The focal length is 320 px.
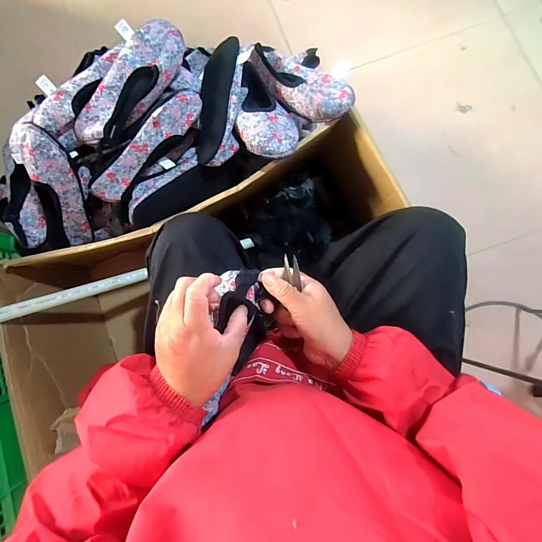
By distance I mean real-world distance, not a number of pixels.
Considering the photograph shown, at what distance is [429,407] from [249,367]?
19.8 centimetres

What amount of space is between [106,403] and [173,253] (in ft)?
0.637

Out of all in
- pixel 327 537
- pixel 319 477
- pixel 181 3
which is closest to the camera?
pixel 327 537

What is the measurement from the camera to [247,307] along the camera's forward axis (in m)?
0.359

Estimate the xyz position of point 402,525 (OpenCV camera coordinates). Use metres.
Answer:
(0.081, 0.158, 0.211)

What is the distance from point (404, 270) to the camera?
453 mm

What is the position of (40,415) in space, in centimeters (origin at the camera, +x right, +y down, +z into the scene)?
(-41.7, 25.9, 55.5)

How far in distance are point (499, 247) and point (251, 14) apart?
3.372 ft

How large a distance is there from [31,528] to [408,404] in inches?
14.47

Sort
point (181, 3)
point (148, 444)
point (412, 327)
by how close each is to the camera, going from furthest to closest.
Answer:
point (181, 3) → point (412, 327) → point (148, 444)

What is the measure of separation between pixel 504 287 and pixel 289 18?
103.6 cm

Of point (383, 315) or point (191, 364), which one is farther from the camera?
point (383, 315)

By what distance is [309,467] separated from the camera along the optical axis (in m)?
0.244

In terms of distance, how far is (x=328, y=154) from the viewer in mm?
770

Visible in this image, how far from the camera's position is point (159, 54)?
22.02 inches

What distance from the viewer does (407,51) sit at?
0.941 m

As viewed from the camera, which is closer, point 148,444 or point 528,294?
point 148,444

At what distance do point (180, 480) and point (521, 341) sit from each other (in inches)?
35.30

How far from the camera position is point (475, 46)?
92.8 centimetres

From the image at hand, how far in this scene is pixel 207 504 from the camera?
0.236 meters

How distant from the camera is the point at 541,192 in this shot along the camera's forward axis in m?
0.966

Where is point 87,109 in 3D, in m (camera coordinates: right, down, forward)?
(-0.327, -0.287, 0.541)

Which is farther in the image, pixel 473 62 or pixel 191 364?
pixel 473 62
